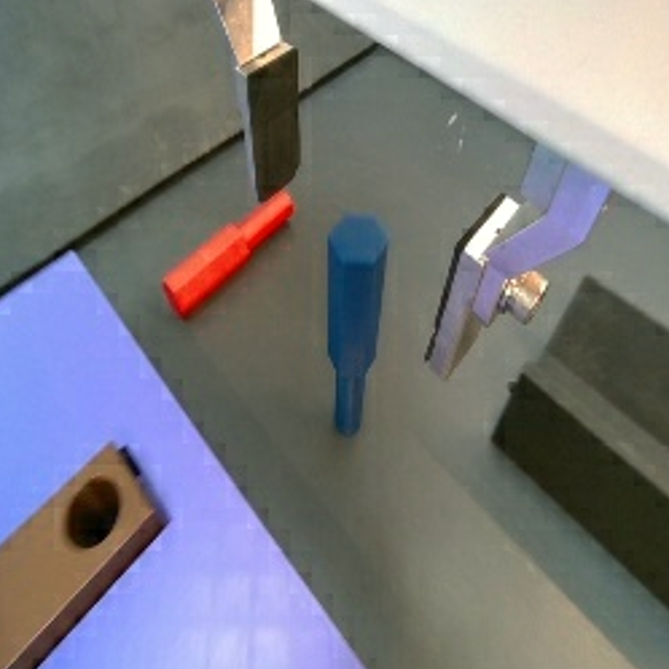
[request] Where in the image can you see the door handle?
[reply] no door handle visible
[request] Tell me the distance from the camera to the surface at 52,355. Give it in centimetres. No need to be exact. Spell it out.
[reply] nineteen centimetres
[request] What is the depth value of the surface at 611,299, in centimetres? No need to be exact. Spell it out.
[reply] twenty-three centimetres
